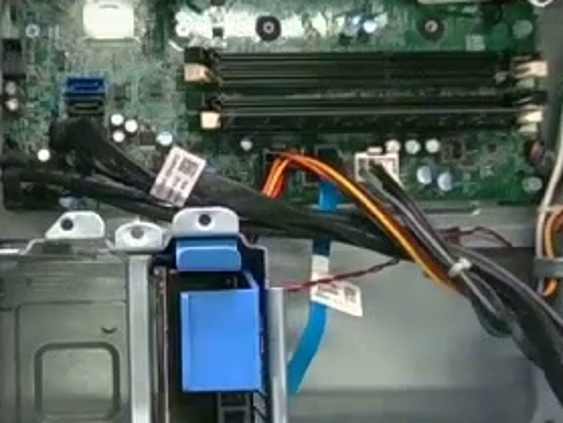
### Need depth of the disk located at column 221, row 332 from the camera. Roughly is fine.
8 in

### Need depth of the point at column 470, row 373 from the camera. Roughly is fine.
15 in

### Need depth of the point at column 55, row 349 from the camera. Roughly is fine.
14 in

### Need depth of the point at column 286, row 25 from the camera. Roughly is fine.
14 in

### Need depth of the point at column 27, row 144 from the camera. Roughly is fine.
13 in

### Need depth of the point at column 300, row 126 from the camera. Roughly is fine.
14 in

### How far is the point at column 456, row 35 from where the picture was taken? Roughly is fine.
15 in

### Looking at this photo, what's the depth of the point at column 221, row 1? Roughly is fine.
14 in

